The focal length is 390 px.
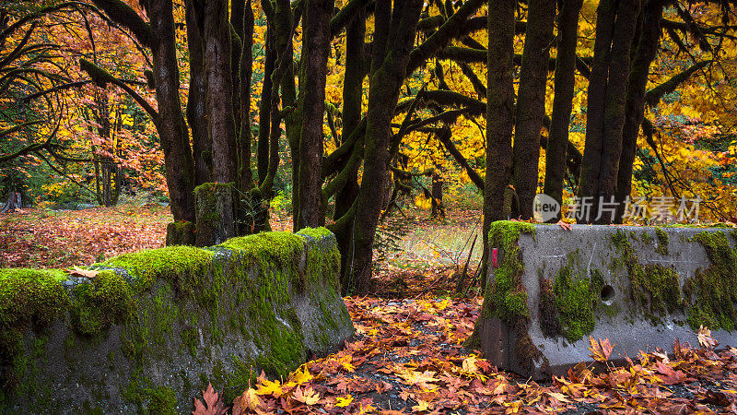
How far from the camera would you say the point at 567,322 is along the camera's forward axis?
3.68 metres

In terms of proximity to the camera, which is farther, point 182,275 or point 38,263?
point 38,263

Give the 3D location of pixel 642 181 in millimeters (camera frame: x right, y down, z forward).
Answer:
(8714, -835, 12500)

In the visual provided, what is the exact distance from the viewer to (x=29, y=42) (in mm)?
11742

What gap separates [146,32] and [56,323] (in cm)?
619

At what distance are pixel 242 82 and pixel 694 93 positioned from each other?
11165 millimetres

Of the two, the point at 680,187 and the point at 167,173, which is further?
the point at 680,187

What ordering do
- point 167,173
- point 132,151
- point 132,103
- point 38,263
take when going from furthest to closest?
point 132,103 > point 132,151 > point 38,263 > point 167,173

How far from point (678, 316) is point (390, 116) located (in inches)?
201

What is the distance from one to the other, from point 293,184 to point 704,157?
975 centimetres

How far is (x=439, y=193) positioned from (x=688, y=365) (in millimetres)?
21462

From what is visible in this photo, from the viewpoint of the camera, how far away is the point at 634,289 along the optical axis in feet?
13.7

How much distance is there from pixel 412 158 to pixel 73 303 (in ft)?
40.0

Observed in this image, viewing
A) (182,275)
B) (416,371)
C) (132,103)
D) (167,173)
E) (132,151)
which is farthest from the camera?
(132,103)

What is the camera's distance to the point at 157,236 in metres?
14.3

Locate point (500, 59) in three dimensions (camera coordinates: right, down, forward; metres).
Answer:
(1.86, -2.08, 5.54)

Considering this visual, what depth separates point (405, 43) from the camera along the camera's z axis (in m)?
7.02

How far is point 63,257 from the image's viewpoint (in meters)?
10.6

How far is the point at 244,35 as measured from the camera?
895cm

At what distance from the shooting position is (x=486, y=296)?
3797 mm

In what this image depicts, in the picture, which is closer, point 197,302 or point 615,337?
point 197,302

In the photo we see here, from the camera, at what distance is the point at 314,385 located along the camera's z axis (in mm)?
3133

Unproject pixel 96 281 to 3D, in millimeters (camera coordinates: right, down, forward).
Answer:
(-1419, 386, 2049)
